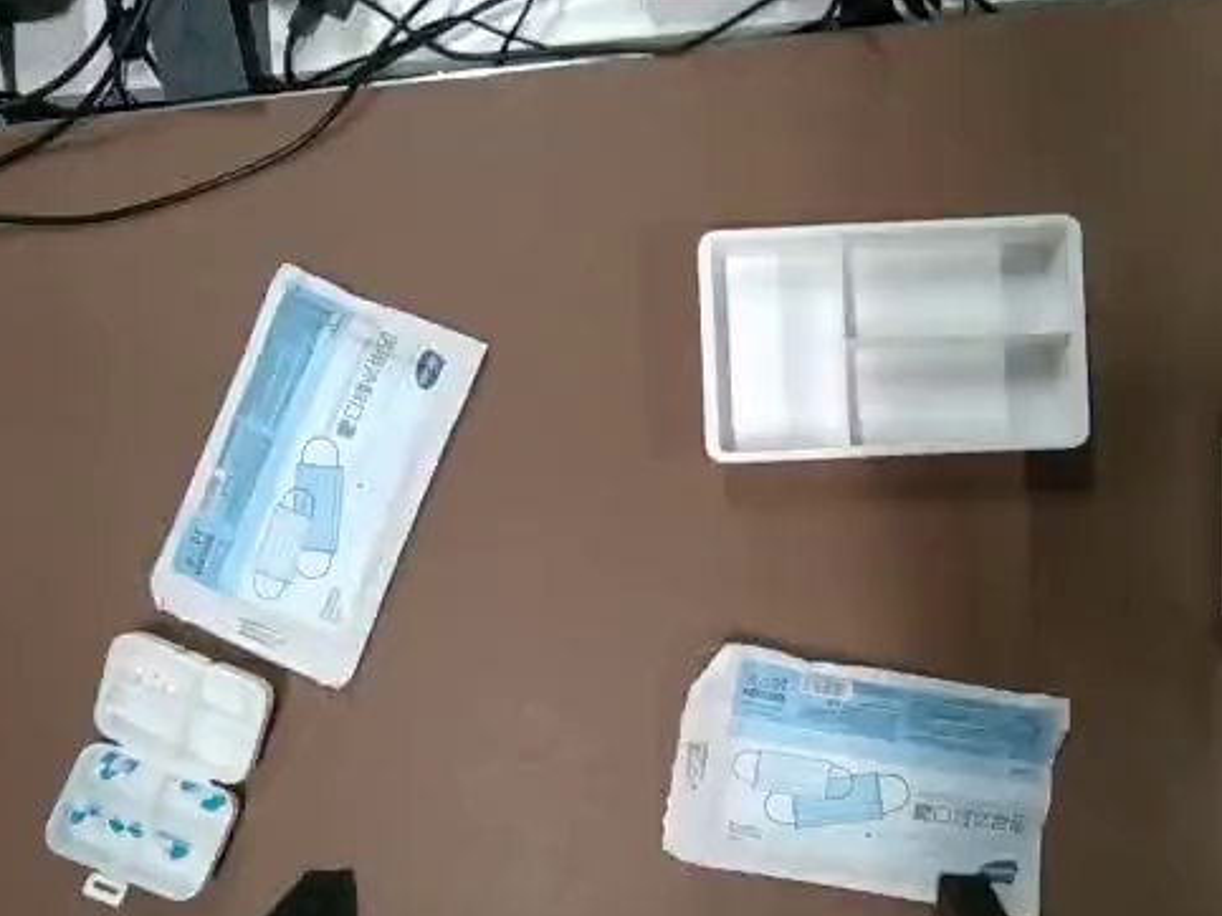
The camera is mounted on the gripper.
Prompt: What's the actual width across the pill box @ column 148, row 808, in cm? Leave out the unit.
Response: 11.0

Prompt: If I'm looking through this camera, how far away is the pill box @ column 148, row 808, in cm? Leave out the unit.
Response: 64.1

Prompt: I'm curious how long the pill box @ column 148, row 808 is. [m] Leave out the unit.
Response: 0.175

